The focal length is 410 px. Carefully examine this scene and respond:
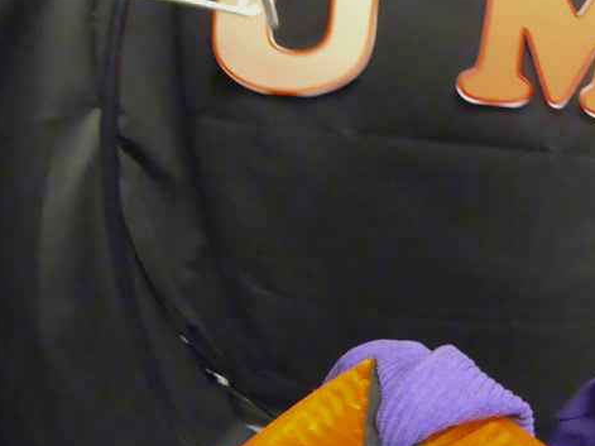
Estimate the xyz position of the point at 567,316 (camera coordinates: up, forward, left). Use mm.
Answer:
(-221, 618, -488)

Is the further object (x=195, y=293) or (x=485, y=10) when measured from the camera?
(x=195, y=293)

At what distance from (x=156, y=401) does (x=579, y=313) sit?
90.4 cm

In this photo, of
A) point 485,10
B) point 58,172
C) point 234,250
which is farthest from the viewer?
point 234,250

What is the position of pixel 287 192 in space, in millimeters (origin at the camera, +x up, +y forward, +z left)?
(60, 711, 19)

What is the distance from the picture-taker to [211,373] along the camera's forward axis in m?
0.922

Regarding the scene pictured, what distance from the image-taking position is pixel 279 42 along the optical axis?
2.056 feet

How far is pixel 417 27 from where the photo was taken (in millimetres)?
531

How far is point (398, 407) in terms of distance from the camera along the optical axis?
10.3 centimetres

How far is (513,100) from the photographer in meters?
0.520

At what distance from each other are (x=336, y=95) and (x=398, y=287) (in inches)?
15.51

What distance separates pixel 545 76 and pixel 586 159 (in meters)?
0.169

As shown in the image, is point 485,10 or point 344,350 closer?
point 485,10

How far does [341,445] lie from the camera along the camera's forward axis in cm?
8.9

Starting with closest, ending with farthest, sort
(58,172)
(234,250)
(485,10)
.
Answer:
(485,10) → (58,172) → (234,250)

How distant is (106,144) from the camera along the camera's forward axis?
2.334ft

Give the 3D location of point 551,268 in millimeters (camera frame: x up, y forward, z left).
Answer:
(-104, 594, -428)

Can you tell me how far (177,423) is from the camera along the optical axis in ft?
2.752

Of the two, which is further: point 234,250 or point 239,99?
point 234,250

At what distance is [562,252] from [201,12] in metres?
0.821

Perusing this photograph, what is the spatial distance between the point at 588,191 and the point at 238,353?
824 mm

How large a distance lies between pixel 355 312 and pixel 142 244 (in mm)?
447

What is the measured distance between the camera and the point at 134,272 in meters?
0.776
